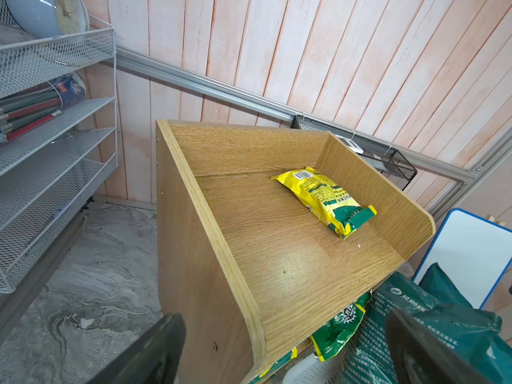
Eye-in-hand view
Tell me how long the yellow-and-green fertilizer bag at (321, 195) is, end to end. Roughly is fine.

Approximately 0.14 m.

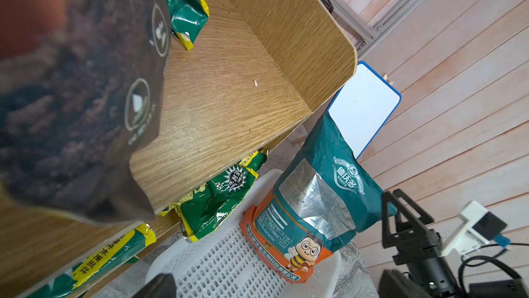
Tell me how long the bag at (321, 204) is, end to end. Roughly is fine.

Approximately 0.27 m.

